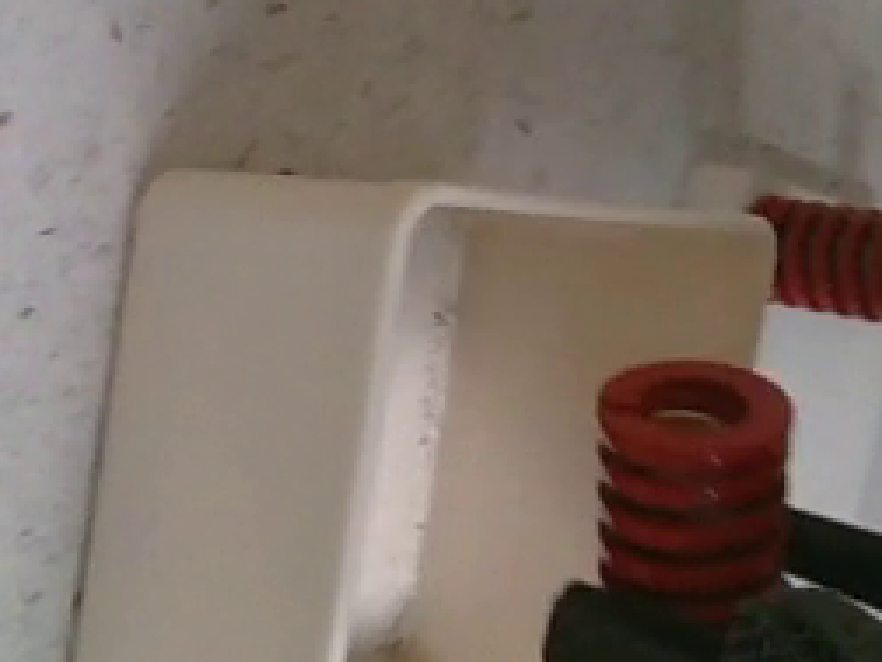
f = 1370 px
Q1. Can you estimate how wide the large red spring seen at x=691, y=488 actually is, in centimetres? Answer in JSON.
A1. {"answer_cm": 2.7}

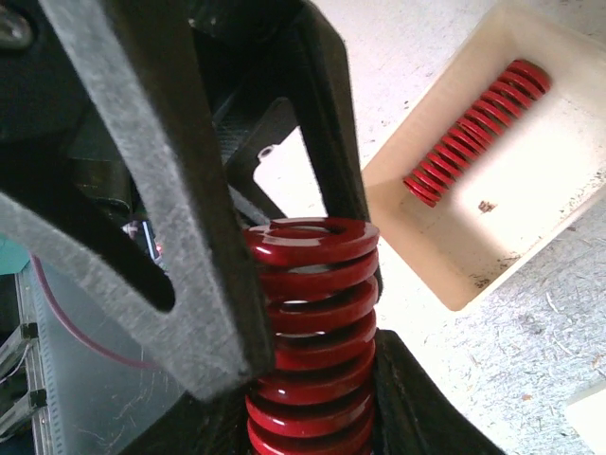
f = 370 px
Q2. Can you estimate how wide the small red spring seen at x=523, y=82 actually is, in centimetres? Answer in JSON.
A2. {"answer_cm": 2.6}

